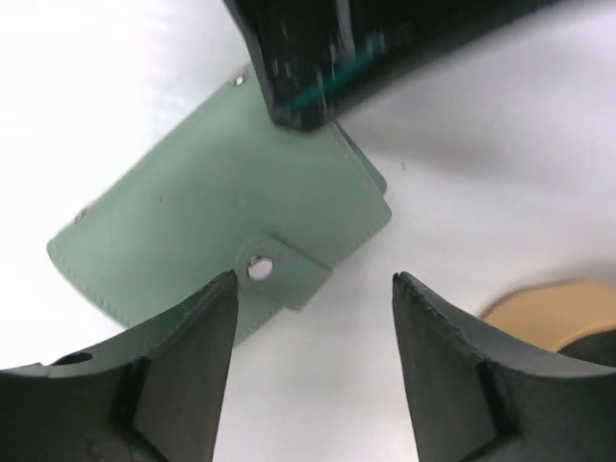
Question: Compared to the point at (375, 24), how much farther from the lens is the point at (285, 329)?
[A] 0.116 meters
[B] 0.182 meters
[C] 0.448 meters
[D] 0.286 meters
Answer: [A] 0.116 meters

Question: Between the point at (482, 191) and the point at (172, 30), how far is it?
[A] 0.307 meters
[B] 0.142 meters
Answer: [B] 0.142 meters

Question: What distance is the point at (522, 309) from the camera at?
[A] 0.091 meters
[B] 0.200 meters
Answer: [B] 0.200 meters

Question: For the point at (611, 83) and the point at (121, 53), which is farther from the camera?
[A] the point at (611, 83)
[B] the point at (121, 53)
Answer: [A] the point at (611, 83)

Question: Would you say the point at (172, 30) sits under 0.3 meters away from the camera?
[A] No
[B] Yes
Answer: [B] Yes

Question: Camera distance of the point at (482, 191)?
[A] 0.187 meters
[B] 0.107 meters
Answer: [A] 0.187 meters

